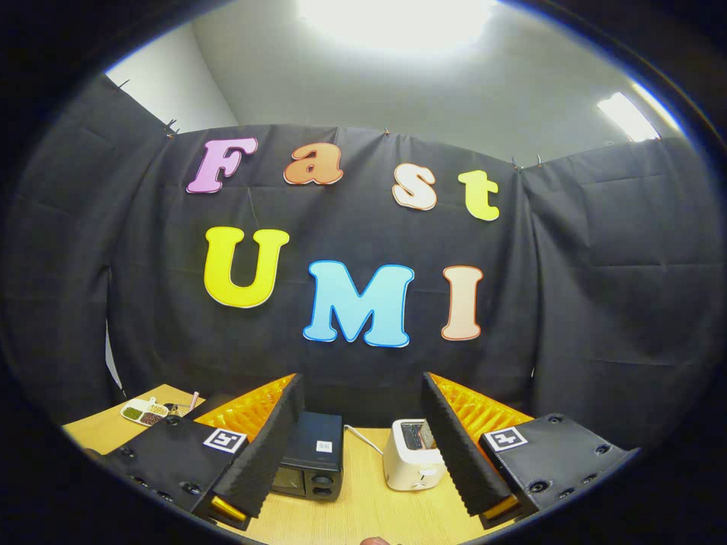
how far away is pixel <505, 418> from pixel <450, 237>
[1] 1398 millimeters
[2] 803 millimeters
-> 2
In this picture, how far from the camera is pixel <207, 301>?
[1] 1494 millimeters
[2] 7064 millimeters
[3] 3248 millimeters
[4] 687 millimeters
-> 4
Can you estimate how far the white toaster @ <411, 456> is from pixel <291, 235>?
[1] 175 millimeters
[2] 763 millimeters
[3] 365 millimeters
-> 2
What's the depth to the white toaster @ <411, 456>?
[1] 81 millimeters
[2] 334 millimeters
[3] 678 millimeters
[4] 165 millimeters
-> 2
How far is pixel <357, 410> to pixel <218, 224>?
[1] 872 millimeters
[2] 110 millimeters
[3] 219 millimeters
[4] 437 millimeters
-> 1
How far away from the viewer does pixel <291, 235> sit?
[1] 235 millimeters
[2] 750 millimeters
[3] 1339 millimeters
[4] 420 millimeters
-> 2
